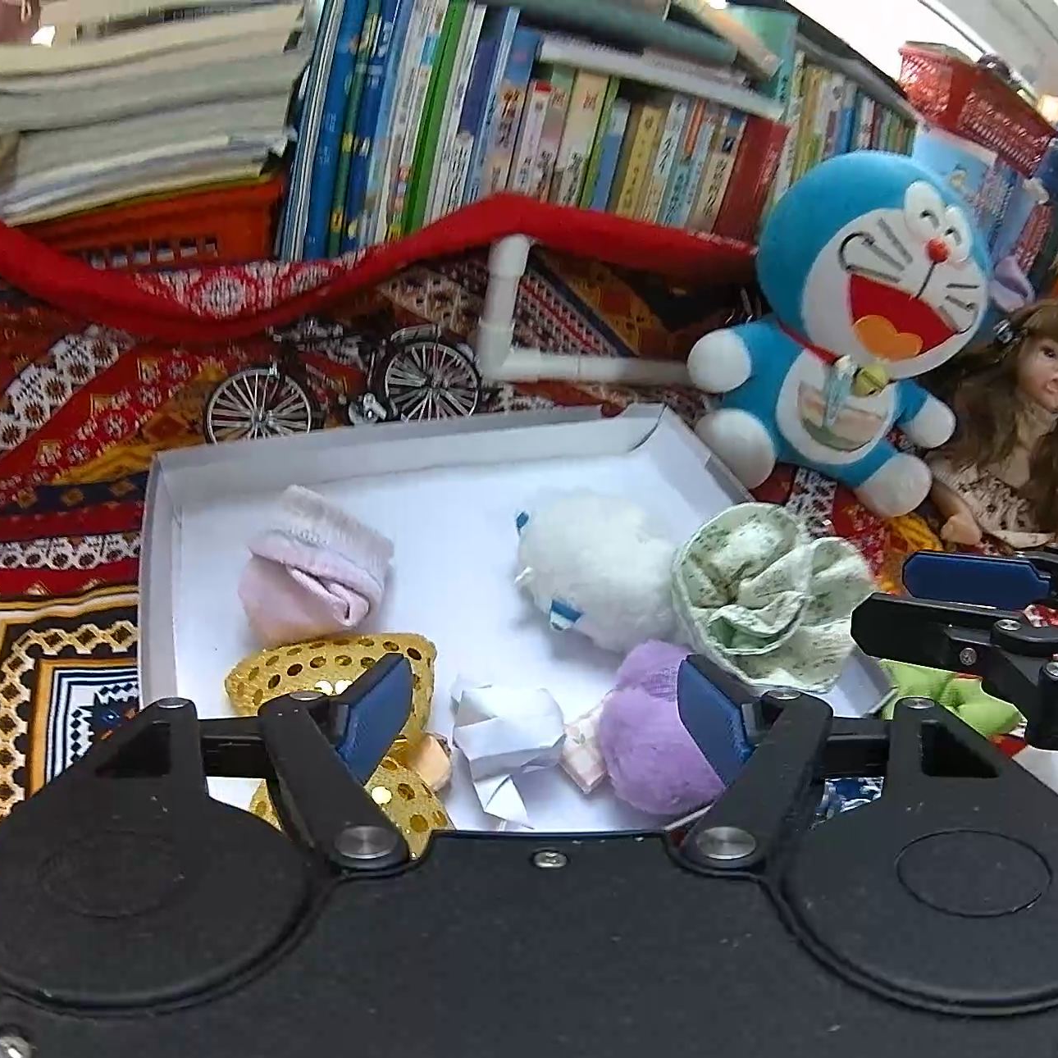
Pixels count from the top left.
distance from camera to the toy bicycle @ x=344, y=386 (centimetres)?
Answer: 35.6 cm.
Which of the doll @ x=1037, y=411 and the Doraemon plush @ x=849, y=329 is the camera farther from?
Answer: The doll.
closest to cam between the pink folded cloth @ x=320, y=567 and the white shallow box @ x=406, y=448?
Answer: The pink folded cloth.
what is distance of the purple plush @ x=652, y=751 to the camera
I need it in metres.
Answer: 0.201 m.
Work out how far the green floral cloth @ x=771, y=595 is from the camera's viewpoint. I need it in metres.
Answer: 0.234 m.
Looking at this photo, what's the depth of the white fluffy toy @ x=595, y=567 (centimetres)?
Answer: 25.6 cm.
